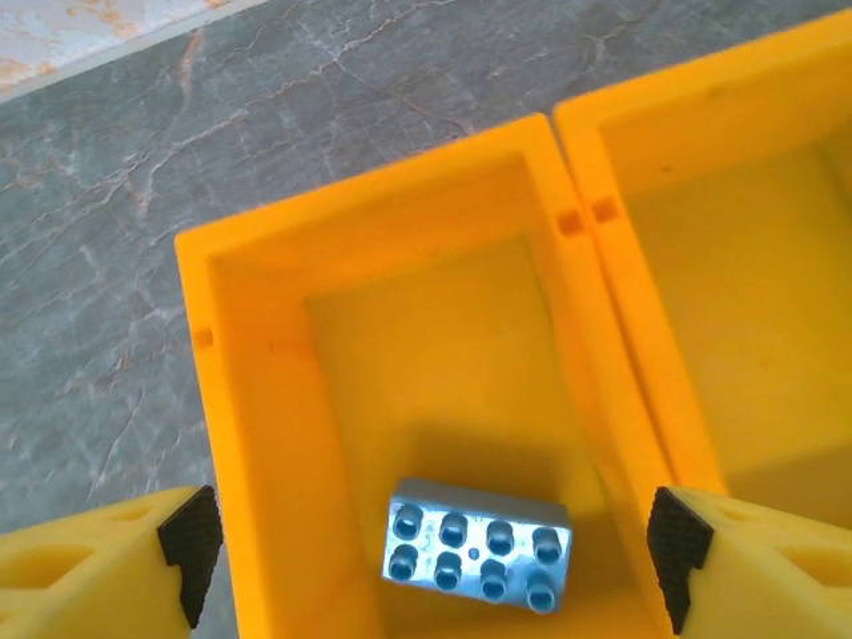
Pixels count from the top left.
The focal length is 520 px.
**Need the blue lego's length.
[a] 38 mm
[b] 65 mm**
[b]

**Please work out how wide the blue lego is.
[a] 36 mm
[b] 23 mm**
[a]

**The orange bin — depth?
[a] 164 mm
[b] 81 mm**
[a]

